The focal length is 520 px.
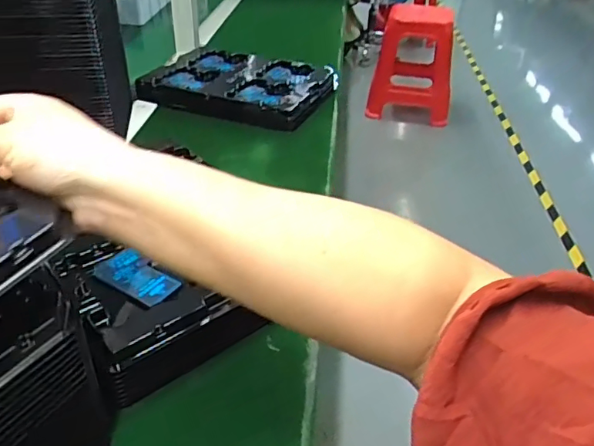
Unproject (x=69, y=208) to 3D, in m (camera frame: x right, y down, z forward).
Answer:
(-0.129, -0.008, 0.296)

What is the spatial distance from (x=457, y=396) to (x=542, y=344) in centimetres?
5.0

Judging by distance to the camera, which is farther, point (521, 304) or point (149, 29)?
point (149, 29)

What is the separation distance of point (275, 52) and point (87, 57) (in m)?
0.57

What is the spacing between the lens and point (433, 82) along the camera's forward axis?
2698 millimetres

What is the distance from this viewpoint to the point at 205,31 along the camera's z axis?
125.2 cm

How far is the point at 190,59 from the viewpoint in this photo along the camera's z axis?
0.99 metres

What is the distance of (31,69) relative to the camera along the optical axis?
63.8cm

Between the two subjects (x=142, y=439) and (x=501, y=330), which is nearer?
(x=501, y=330)

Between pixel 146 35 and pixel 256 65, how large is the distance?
50.6cm

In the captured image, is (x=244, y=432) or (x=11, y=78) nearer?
(x=244, y=432)

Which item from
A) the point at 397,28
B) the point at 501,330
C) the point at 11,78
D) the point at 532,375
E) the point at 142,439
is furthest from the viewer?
the point at 397,28

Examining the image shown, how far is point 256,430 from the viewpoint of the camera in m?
0.39

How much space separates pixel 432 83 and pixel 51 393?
2.65 metres

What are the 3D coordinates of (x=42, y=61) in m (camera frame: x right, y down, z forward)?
(-0.309, -0.196, 0.636)

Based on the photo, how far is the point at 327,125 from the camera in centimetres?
83.3

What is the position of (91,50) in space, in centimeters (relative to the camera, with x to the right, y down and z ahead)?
(-25.3, -21.2, 64.3)

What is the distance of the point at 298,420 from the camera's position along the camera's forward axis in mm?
396

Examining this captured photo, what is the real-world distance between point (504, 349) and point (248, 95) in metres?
0.68

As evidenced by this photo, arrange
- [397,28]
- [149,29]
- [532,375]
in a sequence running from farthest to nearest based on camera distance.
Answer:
[397,28]
[149,29]
[532,375]

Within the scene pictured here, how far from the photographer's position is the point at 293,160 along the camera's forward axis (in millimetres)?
718

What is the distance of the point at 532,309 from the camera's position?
27.5 cm

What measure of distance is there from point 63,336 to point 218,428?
0.14 meters
